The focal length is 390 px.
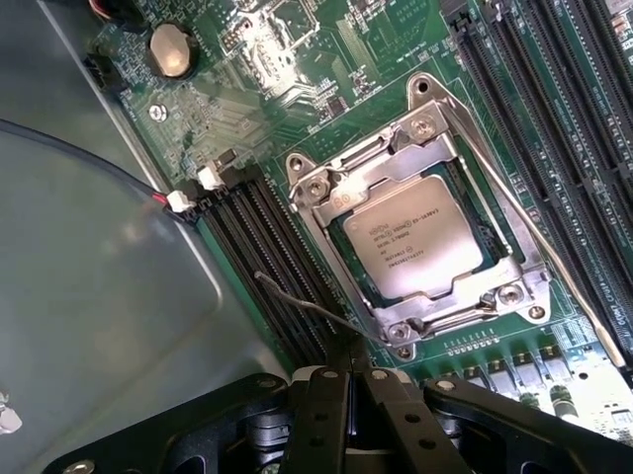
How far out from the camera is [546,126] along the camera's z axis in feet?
0.407

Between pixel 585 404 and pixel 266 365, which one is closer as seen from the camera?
pixel 585 404

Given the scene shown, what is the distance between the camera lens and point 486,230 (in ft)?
0.464

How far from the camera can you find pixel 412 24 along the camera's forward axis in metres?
0.132

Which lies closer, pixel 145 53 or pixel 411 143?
pixel 411 143

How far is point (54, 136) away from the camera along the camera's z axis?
151 millimetres

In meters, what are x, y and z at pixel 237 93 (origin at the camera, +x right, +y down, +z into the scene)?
(-0.032, -0.062, 0.161)

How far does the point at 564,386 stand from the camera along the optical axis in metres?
0.154

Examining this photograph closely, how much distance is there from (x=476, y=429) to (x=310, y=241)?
0.101 m

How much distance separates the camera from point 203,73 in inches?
6.46

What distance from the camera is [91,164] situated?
160mm

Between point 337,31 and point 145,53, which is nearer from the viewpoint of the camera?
point 337,31

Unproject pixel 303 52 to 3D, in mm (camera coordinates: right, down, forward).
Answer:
(-5, -72, 147)

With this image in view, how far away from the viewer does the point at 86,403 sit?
0.122 meters

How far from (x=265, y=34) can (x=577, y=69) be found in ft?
0.355

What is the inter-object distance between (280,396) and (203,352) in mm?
79

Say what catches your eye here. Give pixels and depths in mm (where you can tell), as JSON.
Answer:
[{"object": "coin battery", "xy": [170, 50], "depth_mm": 160}, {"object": "thin wire lever", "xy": [296, 301]}, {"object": "cpu", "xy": [419, 240], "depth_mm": 147}]

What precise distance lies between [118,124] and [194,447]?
0.154 m
